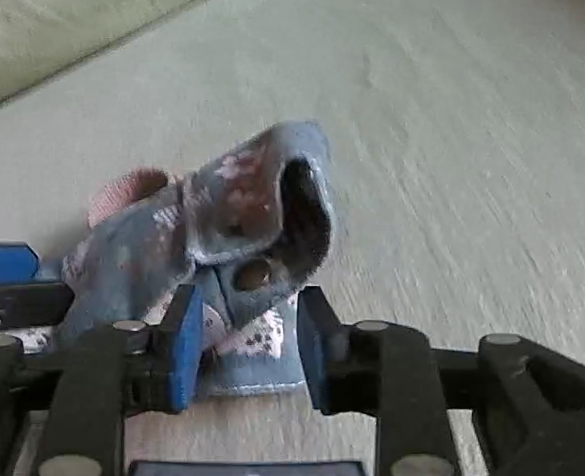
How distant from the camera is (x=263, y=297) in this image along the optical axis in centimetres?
18.4

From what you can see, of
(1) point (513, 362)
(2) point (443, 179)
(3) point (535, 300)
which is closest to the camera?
(1) point (513, 362)

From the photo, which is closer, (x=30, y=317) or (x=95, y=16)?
(x=30, y=317)

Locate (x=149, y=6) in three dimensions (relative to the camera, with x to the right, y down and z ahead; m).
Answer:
(-0.140, -0.226, 0.545)

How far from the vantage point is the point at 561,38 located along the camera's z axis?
0.890 feet

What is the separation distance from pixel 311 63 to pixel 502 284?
203mm

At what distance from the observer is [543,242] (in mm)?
208

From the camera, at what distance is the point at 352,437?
0.640 ft

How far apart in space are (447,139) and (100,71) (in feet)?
1.250

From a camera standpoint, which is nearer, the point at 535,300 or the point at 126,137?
the point at 535,300

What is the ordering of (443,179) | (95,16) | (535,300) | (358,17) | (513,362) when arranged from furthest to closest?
(95,16) > (358,17) > (443,179) > (535,300) > (513,362)

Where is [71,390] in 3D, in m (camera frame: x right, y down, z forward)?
(-0.030, 0.022, 0.077)

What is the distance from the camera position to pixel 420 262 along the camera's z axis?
8.90 inches

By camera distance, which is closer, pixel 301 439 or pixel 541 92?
pixel 301 439

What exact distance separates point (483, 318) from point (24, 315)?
16.7 cm

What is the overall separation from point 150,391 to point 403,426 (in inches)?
1.72

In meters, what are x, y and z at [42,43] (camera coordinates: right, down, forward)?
(-0.261, -0.199, 0.563)

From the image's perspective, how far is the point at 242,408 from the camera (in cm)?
21.8

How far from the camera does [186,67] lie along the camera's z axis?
0.438 meters

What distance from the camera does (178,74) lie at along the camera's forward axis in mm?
432

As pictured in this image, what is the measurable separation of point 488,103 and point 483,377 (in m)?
0.202

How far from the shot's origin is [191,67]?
428 millimetres

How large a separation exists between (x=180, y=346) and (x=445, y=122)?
7.85 inches
